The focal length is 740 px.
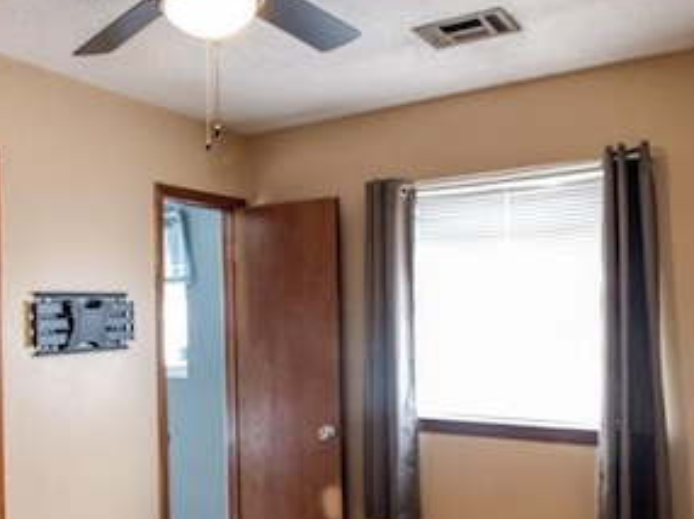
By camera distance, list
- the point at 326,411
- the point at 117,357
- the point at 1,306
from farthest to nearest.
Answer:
the point at 326,411 → the point at 117,357 → the point at 1,306

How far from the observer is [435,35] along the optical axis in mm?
2866

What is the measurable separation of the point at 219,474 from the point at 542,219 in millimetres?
2261

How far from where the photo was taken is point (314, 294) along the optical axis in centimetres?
376

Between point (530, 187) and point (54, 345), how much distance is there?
2156 mm

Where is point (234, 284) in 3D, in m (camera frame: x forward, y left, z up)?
(4.02, 0.63, -0.15)

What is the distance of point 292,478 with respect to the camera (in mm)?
3733

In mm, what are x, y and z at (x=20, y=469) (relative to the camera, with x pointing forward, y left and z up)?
(2563, 1239, -797)

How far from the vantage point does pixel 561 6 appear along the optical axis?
8.86 feet

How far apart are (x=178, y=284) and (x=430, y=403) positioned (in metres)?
1.74

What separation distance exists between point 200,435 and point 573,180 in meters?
2.45

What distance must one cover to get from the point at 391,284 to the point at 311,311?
1.44 ft

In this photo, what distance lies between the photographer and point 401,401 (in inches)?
138

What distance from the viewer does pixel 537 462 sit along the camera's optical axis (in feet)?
11.1

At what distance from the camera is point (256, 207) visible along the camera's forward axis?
397 cm

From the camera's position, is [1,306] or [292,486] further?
[292,486]

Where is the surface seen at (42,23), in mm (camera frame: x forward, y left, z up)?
(2412, 1025, 790)

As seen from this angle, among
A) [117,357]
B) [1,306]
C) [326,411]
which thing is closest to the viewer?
[1,306]

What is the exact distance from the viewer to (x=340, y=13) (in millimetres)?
2577

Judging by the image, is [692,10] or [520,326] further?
[520,326]

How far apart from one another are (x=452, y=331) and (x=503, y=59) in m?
1.21

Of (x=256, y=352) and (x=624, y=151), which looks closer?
(x=624, y=151)

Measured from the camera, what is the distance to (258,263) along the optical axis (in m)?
3.91
